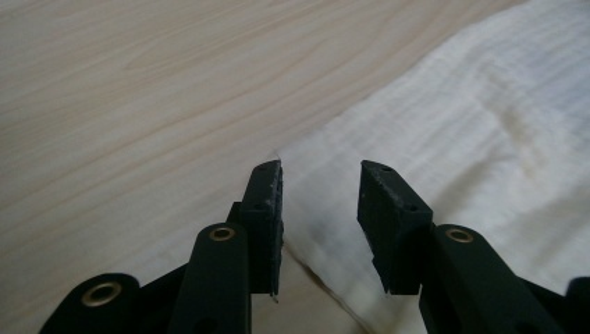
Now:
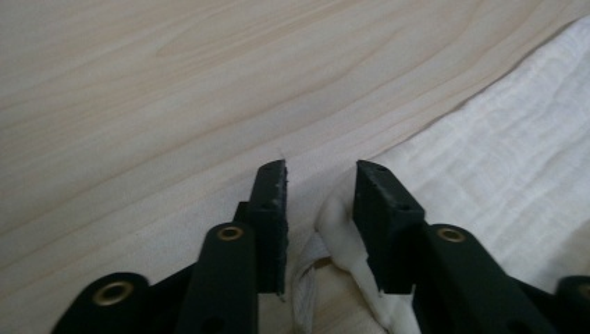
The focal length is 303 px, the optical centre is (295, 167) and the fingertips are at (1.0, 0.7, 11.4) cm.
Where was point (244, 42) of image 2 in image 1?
[197, 56]
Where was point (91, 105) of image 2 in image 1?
[71, 108]
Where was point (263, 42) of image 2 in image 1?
[213, 55]
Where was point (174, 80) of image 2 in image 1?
[140, 87]
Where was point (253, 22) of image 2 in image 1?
[205, 40]
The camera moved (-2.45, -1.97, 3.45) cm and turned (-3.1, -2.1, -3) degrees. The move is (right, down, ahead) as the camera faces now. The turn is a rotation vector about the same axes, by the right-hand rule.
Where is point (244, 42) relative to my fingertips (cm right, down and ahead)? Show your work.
In image 1: (197, 56)
Lens distortion: small
Without the rotation = (197, 56) rotated by (3.1, 2.1, 3) degrees = (214, 34)
Parallax in x = 214 - 244 = -30 px
Pixels from centre = 214 - 295 = -81 px
Depth = (focal length * move right - pixels from centre * move ahead) / parallax = (303 * (-2.45) - (-81) * 3.45) / (-30) = (-742.35 - (-279.45)) / (-30) = -462.9 / (-30) = 15.4 cm
Right of the camera = (x - centre x) * depth / focal length = (244 - 295) * 15.4 / 303 = -2.6 cm
Down from the camera = (y - centre y) * depth / focal length = (42 - 167) * 15.4 / 303 = -6.4 cm
From the fingertips = (right, down, depth) - fingertips = (-2.6, -6.4, 15.4) - (1.0, 0.7, 11.4) = (-3.6, -7.1, 4.0) cm
Between the fingers? no
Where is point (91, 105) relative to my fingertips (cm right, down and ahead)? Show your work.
In image 1: (71, 108)
Lens distortion: small
Without the rotation = (71, 108) rotated by (3.1, 2.1, 3) degrees = (89, 81)
Parallax in y = 81 - 105 = -24 px
Pixels from centre = 81 - 167 = -86 px
Depth = (focal length * move down - pixels from centre * move ahead) / parallax = (303 * (-1.97) - (-86) * 3.45) / (-24) = (-596.91 - (-296.7)) / (-24) = -300.21 / (-24) = 12.5 cm
Right of the camera = (x - centre x) * depth / focal length = (91 - 295) * 12.5 / 303 = -8.4 cm
Down from the camera = (y - centre y) * depth / focal length = (105 - 167) * 12.5 / 303 = -2.6 cm
From the fingertips = (right, down, depth) - fingertips = (-8.4, -2.6, 12.5) - (1.0, 0.7, 11.4) = (-9.4, -3.3, 1.1) cm
Between the fingers? no
